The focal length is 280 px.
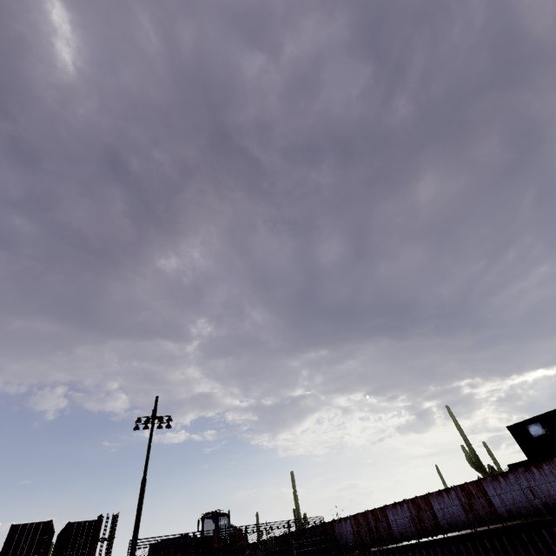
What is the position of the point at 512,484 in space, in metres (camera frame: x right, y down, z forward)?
(14.44, 12.72, 17.14)

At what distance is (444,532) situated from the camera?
18.9 metres

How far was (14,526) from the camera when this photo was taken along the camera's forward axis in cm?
1995

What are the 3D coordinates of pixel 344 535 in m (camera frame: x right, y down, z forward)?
(5.76, 22.31, 24.08)

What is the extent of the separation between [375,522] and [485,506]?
8.82 metres

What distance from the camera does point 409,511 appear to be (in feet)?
68.6

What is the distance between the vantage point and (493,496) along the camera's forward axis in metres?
16.1

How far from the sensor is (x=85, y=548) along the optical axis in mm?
21891

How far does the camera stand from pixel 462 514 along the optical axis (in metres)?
18.5

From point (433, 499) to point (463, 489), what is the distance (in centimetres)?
240

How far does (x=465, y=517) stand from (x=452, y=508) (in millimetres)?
810

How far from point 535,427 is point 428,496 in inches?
373

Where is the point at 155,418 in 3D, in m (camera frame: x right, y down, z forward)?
(-9.46, 10.80, 21.39)

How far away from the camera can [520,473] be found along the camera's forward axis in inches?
669

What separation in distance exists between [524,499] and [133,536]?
23.5 m

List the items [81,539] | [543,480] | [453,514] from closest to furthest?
[543,480] → [453,514] → [81,539]

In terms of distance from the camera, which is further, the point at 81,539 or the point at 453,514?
the point at 81,539

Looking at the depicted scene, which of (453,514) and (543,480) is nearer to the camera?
(543,480)

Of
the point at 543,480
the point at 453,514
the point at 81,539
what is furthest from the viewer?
the point at 81,539

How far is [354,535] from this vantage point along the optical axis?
2341cm

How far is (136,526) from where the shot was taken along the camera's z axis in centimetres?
1717

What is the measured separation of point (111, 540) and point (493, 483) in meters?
21.8
